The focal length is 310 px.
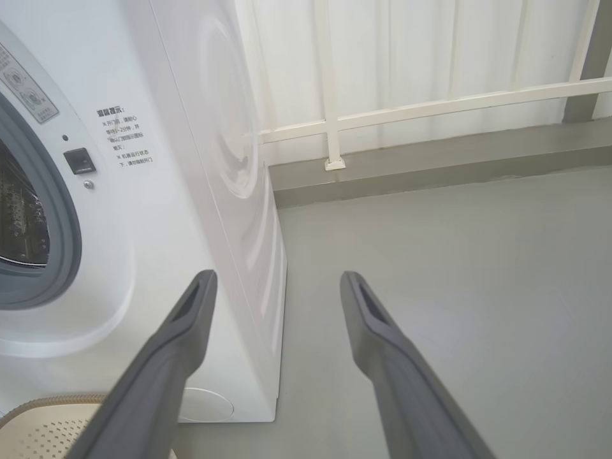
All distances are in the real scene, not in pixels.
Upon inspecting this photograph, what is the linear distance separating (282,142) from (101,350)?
3.361 ft

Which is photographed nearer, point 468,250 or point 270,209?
point 270,209

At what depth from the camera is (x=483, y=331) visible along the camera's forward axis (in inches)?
24.33

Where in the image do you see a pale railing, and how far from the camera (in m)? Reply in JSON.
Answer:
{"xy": [436, 105], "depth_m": 1.148}

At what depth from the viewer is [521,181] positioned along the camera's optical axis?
108.0cm

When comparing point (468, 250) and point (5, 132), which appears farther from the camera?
point (468, 250)

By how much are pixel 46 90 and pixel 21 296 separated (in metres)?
0.280

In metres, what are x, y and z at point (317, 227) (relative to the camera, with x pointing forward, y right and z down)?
(1.035, 0.035, -0.006)

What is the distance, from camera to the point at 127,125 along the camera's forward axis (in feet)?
0.786

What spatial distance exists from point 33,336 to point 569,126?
166.0 cm

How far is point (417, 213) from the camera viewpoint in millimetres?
1014

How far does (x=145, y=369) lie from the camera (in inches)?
2.56

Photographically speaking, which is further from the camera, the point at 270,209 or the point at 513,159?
the point at 513,159

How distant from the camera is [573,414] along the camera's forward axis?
0.471 m

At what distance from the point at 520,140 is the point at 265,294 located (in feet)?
3.696

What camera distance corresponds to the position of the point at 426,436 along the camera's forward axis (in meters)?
0.057

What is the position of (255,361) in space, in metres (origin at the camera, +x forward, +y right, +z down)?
(0.417, -0.069, 0.183)

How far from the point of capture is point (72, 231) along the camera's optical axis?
310 millimetres
